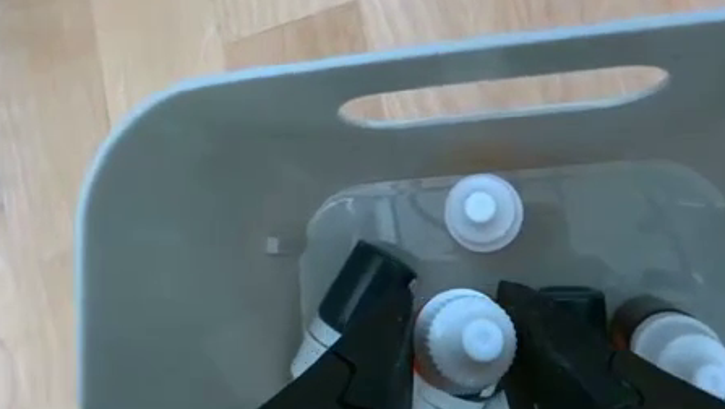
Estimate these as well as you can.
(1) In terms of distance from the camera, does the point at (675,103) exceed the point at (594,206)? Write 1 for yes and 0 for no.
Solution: 0
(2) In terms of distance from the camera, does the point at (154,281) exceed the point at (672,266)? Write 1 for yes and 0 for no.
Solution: 0
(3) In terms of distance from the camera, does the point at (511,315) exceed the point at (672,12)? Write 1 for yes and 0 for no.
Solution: 0
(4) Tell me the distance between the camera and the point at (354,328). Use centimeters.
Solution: 8.3
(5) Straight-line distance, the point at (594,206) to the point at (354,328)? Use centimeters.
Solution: 8.8
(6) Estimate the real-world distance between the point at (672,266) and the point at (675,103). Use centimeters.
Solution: 5.9
